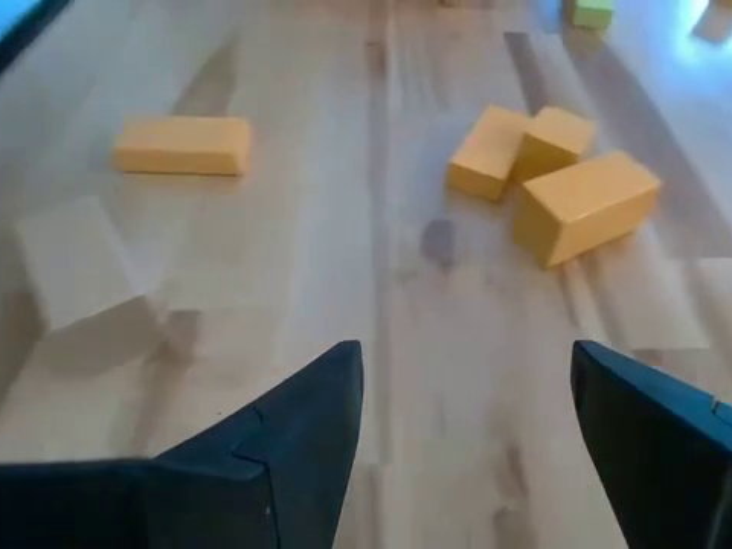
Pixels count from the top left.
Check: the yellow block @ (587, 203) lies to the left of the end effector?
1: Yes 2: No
2

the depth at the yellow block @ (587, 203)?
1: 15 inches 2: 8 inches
2

